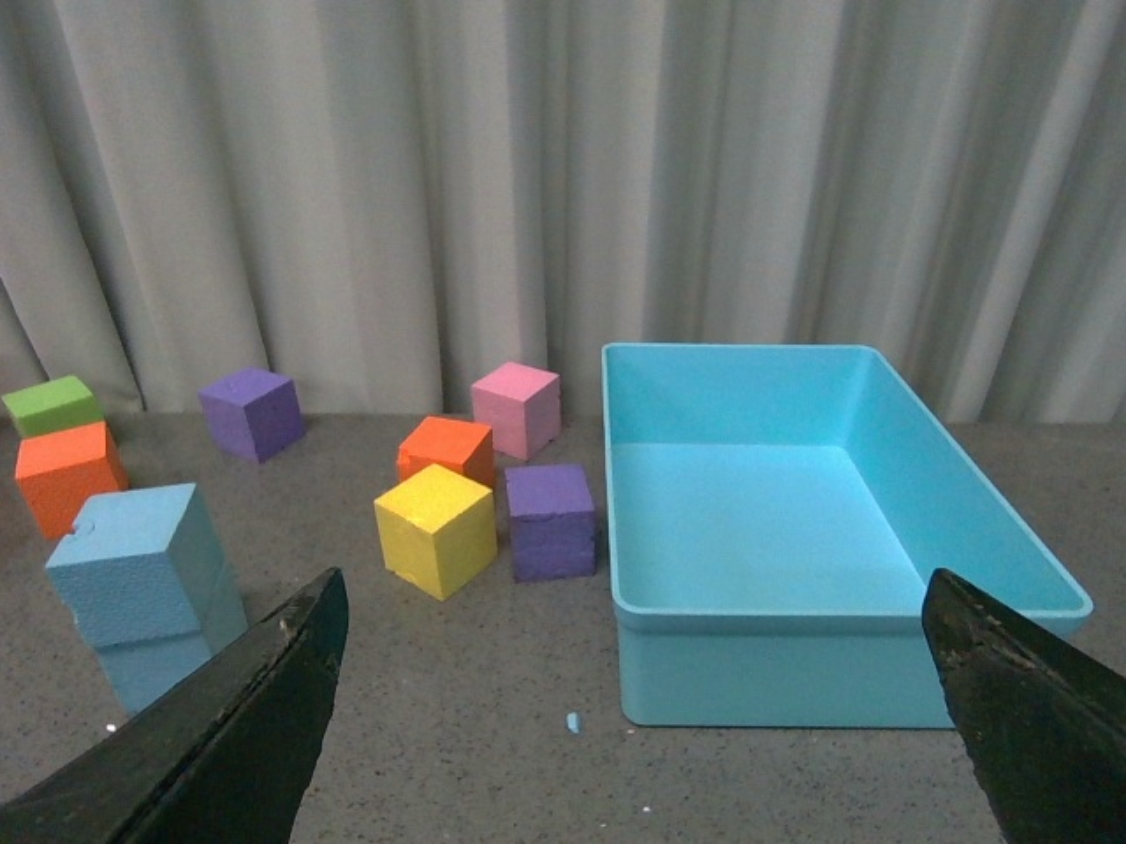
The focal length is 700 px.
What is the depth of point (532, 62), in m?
0.581
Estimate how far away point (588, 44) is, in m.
0.593
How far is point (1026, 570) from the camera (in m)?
0.383
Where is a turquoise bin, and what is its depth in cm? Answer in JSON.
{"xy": [792, 496], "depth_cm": 58.9}
